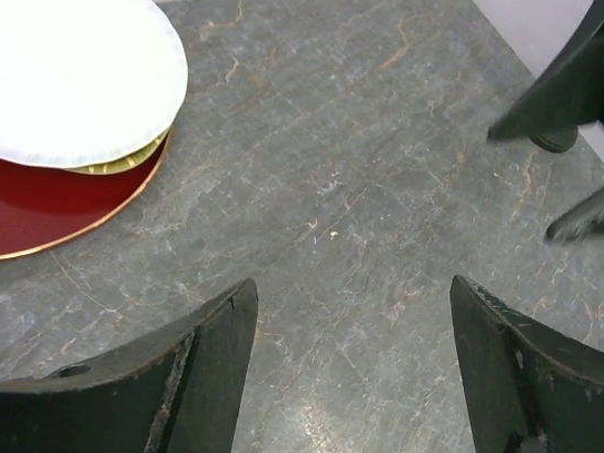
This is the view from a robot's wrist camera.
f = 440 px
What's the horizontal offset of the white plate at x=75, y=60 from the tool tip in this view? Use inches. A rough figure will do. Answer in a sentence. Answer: With respect to the gripper tips, the lateral displacement of the white plate at x=75, y=60 is 10 in to the left.
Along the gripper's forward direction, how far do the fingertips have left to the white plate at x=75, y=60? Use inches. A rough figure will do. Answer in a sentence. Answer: The forward offset of the white plate at x=75, y=60 from the gripper's fingertips along the gripper's pointing direction is 12 in.
